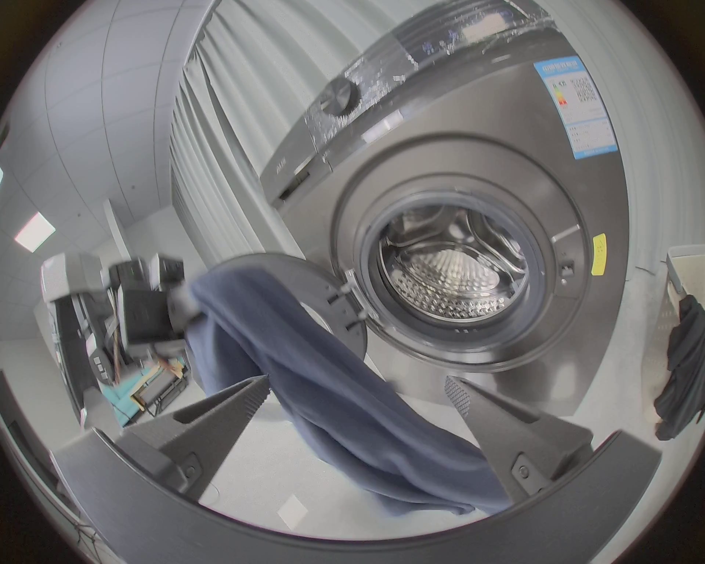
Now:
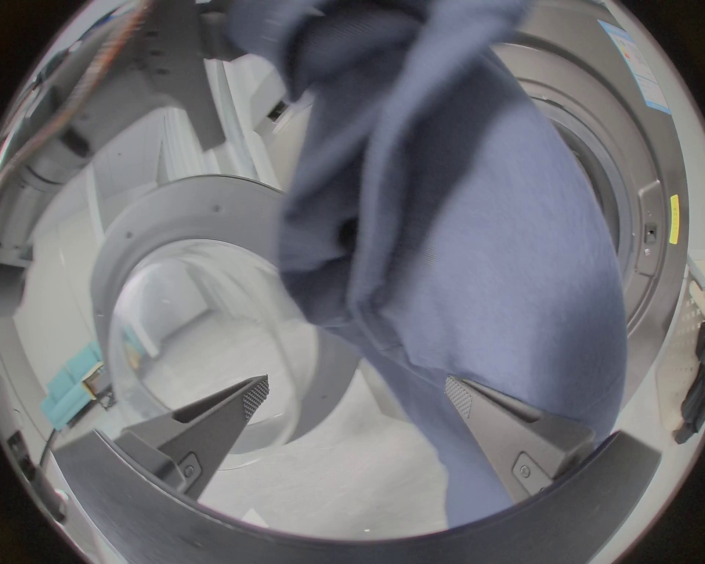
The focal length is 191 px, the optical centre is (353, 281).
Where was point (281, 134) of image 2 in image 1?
[290, 208]
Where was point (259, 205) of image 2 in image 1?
[288, 270]
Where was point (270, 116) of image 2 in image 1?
[281, 197]
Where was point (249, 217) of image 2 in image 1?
[284, 278]
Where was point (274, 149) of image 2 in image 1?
[287, 217]
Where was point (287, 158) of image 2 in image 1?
[298, 225]
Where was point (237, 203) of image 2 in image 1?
[275, 271]
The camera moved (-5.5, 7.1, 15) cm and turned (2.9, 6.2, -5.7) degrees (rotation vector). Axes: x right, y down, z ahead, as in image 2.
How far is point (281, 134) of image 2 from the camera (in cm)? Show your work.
Same point in image 1: (290, 208)
Lens distortion: too large to triangulate
Estimated depth ≈ 24.2 cm
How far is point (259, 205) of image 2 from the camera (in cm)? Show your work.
Same point in image 1: (288, 270)
Lens distortion: too large to triangulate
Estimated depth ≈ 20.1 cm
